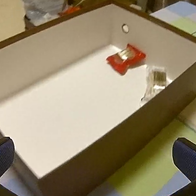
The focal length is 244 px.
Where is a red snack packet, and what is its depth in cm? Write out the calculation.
Pixel: (125, 58)
Opposite edges: (121, 50), (132, 68)
Span in pixels = √((132 - 121)² + (68 - 50)²) = 21 px
Real span ≈ 4.5 cm
Distance = focal length × real span / span in pixels = 244 × 4.5 / 21 = 52.3 cm
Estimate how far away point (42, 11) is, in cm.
122.1
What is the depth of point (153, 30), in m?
0.468
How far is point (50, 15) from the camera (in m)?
1.232
